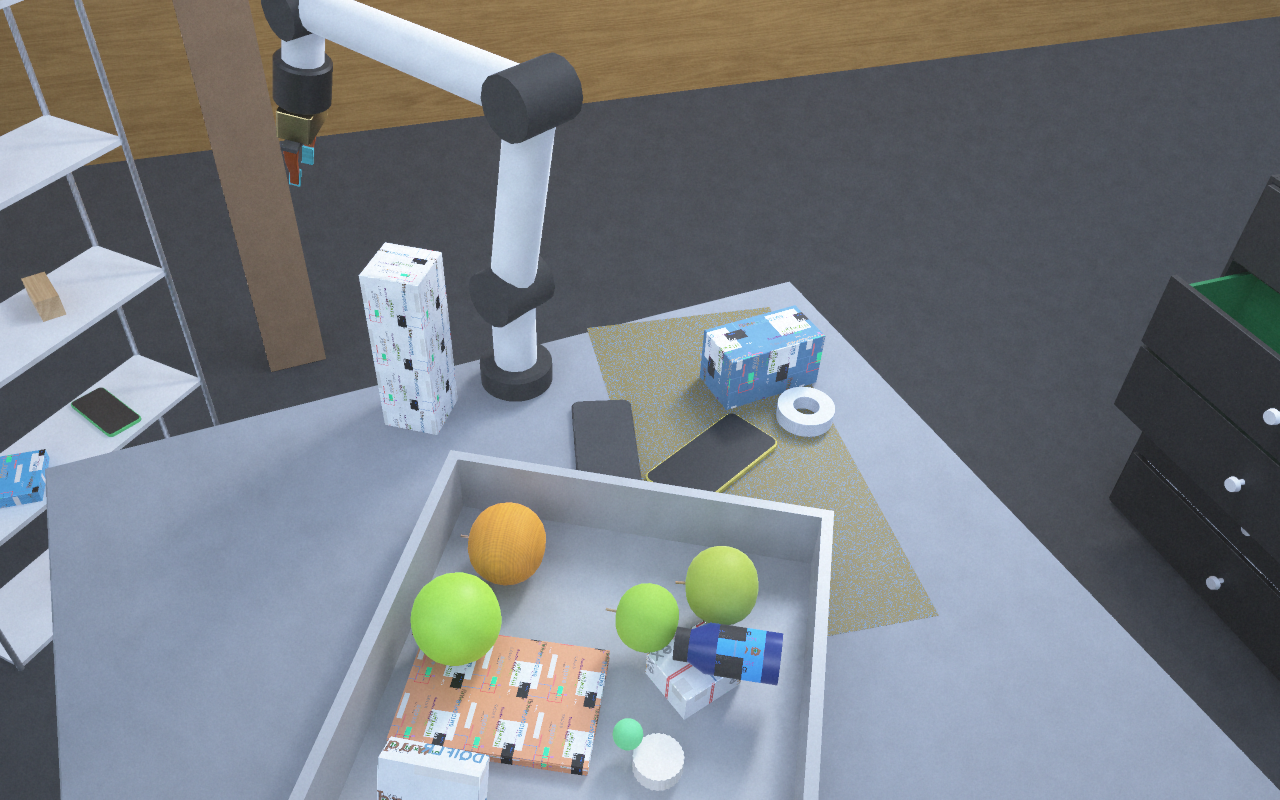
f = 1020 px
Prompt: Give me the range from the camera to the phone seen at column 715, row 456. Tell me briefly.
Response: Approximately 117.0 cm.

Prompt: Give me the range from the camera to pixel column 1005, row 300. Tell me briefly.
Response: Approximately 287.0 cm.

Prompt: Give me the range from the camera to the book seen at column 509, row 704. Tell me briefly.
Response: Approximately 91.5 cm.

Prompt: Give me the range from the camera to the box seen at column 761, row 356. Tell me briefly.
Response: Approximately 120.7 cm.

